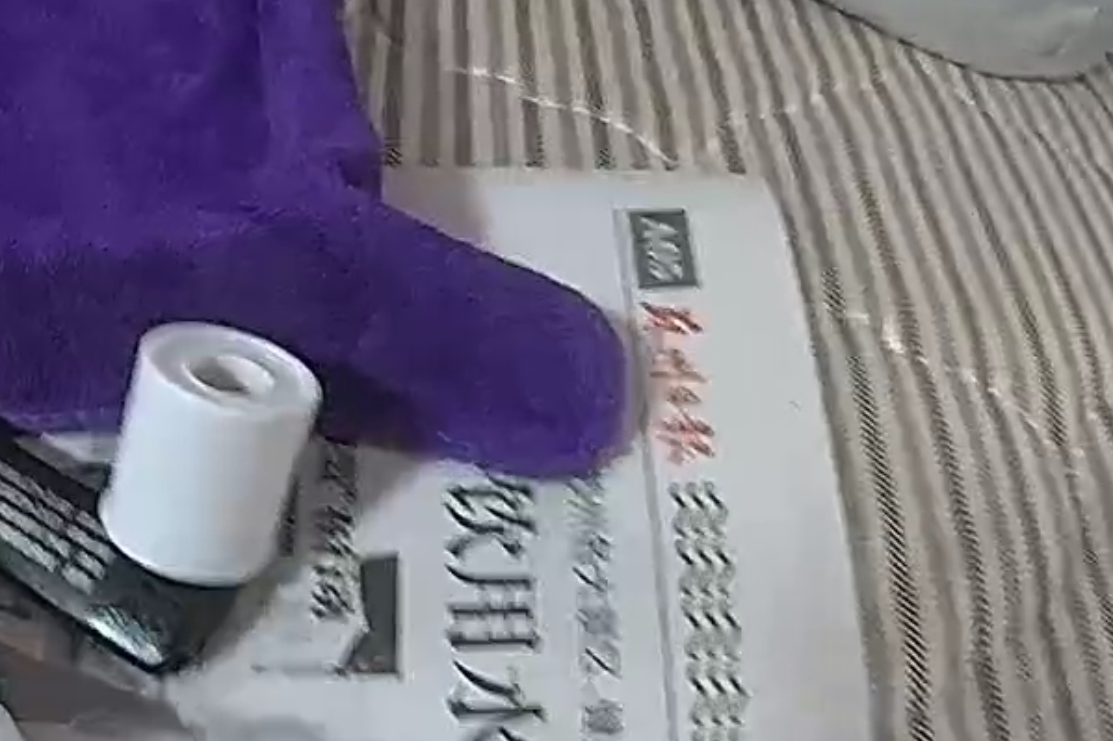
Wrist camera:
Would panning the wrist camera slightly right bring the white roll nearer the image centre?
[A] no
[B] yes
A
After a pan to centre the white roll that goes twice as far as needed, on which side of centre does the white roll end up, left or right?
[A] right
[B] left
A
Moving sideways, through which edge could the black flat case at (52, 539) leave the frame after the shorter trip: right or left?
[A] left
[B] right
A
